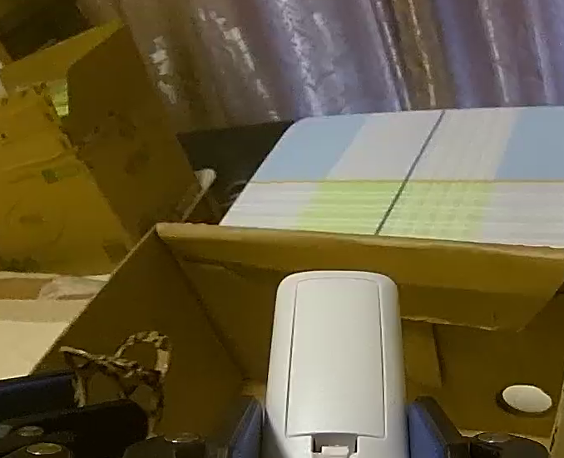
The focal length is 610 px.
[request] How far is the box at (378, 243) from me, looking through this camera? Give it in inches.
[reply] About 9.8 inches
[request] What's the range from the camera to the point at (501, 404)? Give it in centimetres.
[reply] About 28.1 centimetres
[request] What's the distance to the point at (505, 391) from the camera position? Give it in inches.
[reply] About 10.8 inches
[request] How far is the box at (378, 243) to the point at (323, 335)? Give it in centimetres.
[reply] About 10.2 centimetres
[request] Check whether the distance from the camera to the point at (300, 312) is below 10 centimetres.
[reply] Nope
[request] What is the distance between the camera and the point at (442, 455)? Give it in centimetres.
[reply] About 10.1 centimetres
